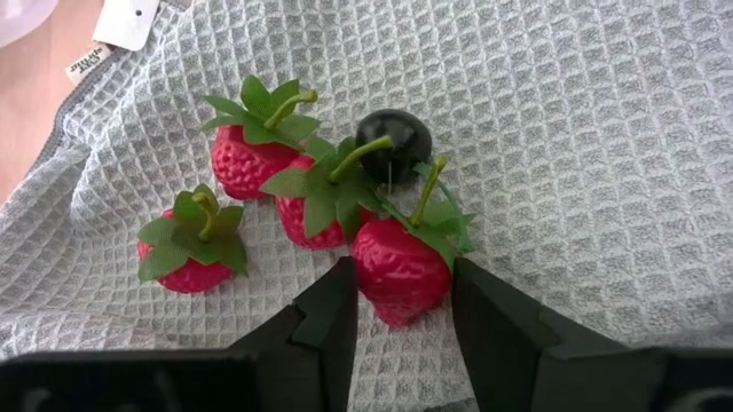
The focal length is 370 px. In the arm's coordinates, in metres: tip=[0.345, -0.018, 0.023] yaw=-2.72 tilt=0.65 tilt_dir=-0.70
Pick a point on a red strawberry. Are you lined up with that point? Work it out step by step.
Red strawberry: at (403, 274)
Spot straight below the gripper: (403, 274)
Offset right in the image: about 0.003 m
Offset up in the image: about 0.000 m
Image right, in the arm's axes = (cos(yaw), sin(yaw)) = (cos(-2.72), sin(-2.72)) = (-0.912, -0.409)
Image up, in the arm's axes = (-sin(yaw), cos(yaw)) = (0.409, -0.912)
Move = offset right * image right + offset up * image up = 0.003 * (-0.912, -0.409) + 0.000 * (0.409, -0.912) = (-0.003, -0.001) m
New position = tip + move = (0.345, -0.018) + (-0.003, -0.001) = (0.342, -0.019) m
Length of the move = sqrt((-0.003)^2 + (-0.001)^2) = 0.003 m
Lined up (within 0.02 m)? 0.003 < 0.02, so yes
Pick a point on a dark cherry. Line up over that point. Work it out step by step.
Dark cherry: at (393, 121)
Spot straight below the gripper: (403, 274)
Offset right in the image: about -0.001 m
Offset up in the image: about 0.047 m
Image right, in the arm's axes = (cos(yaw), sin(yaw)) = (cos(-2.72), sin(-2.72)) = (-0.912, -0.409)
Image up, in the arm's axes = (-sin(yaw), cos(yaw)) = (0.409, -0.912)
Move = offset right * image right + offset up * image up = -0.001 * (-0.912, -0.409) + 0.047 * (0.409, -0.912) = (0.020, -0.042) m
New position = tip + move = (0.345, -0.018) + (0.020, -0.042) = (0.365, -0.060) m
Length of the move = sqrt(0.020^2 + (-0.042)^2) = 0.047 m
Already lined up (within 0.02 m)? 0.047 >= 0.02, so no
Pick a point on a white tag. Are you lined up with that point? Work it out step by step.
White tag: at (83, 66)
Spot straight below the gripper: (403, 274)
Offset right in the image: about -0.166 m
Offset up in the image: about 0.107 m
Image right, in the arm's axes = (cos(yaw), sin(yaw)) = (cos(-2.72), sin(-2.72)) = (-0.912, -0.409)
Image up, in the arm's axes = (-sin(yaw), cos(yaw)) = (0.409, -0.912)
Move = offset right * image right + offset up * image up = -0.166 * (-0.912, -0.409) + 0.107 * (0.409, -0.912) = (0.195, -0.030) m
New position = tip + move = (0.345, -0.018) + (0.195, -0.030) = (0.540, -0.048) m
Length of the move = sqrt(0.195^2 + (-0.030)^2) = 0.197 m
Lined up (within 0.02 m)? 0.197 >= 0.02, so no
